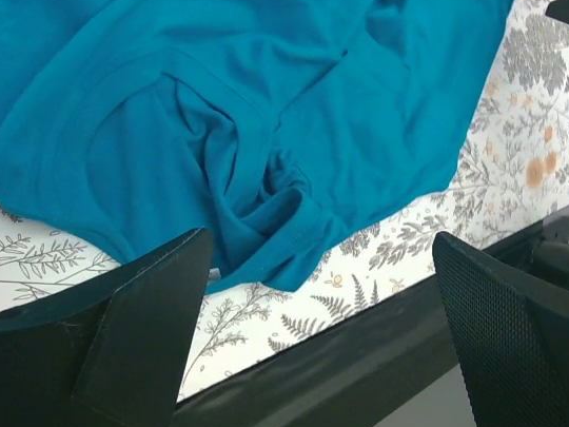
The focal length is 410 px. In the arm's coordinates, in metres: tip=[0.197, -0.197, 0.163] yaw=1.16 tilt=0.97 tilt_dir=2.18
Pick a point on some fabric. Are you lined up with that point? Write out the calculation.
Fabric: pixel (219, 83)
Where the gripper would land if lowered straight down: (189, 201)
Offset right in the image ≈ 0.020 m
Offset up in the image ≈ 0.073 m
Image right, in the arm's axes = (cos(yaw), sin(yaw)) = (cos(1.16), sin(1.16)) = (0.399, 0.917)
Image up, in the arm's axes = (-sin(yaw), cos(yaw)) = (-0.917, 0.399)
Move = offset right · image right + offset up · image up = 0.020 · (0.399, 0.917) + 0.073 · (-0.917, 0.399) = (-0.059, 0.047) m
Target = tip + move = (0.197, -0.197) + (-0.059, 0.047) = (0.138, -0.150) m
Length of the move = √((-0.059)² + 0.047²) = 0.075 m
Lined up (within 0.02 m)? 0.075 ≥ 0.02, so no
